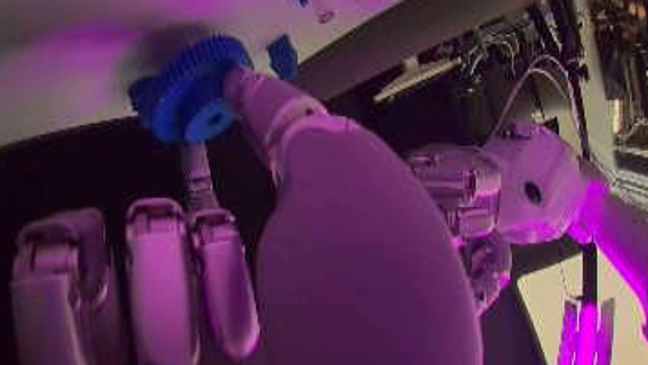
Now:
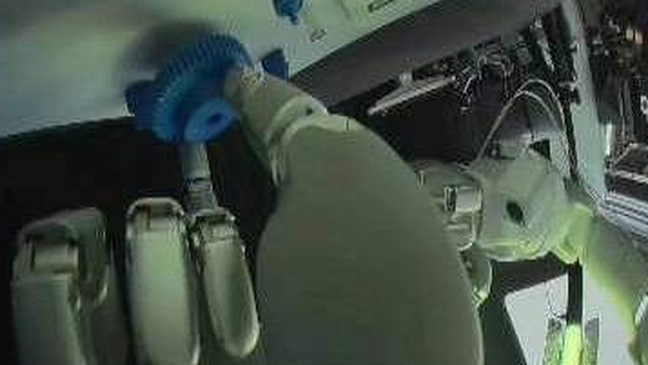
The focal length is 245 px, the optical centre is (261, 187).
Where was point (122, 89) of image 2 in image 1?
[125, 89]
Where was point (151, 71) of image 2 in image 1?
[154, 69]
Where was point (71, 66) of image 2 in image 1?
[72, 66]
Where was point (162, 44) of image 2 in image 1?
[163, 42]
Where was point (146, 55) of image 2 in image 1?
[148, 53]
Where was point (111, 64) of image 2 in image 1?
[113, 62]
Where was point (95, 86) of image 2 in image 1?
[98, 86]
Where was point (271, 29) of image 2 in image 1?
[278, 13]
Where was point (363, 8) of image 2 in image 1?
out of view
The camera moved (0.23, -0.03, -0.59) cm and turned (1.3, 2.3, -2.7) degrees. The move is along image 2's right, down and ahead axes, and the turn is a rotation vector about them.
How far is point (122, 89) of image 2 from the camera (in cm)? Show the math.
Same point in image 1: (125, 89)
Lens distortion: too large to triangulate
Estimated depth ~ 13.7 cm
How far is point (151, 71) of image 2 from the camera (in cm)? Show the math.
Same point in image 1: (154, 69)
Lens distortion: too large to triangulate
Estimated depth ~ 13.6 cm
